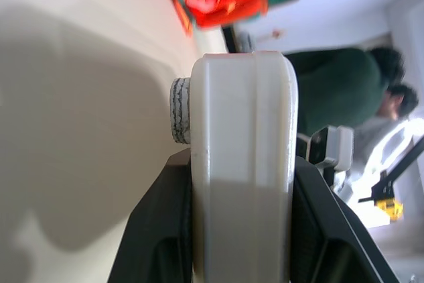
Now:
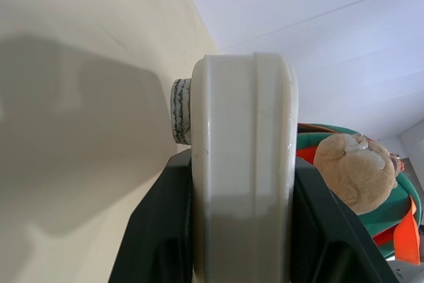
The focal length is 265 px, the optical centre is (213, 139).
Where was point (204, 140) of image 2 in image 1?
moved
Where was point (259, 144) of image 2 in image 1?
moved
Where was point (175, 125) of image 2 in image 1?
on the gripper
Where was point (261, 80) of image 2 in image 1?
moved
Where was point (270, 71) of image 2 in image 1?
moved
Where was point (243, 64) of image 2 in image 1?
moved
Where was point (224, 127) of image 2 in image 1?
moved
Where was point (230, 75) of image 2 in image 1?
moved
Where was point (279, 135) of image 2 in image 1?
moved
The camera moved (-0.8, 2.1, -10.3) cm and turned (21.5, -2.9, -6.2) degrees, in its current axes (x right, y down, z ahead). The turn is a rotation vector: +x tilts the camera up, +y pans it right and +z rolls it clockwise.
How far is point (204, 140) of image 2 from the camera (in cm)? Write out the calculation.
Same point in image 1: it moved, so can't triangulate
Depth ≈ 6.8 cm
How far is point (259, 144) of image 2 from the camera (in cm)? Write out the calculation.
Same point in image 1: it moved, so can't triangulate
Depth ≈ 6.7 cm
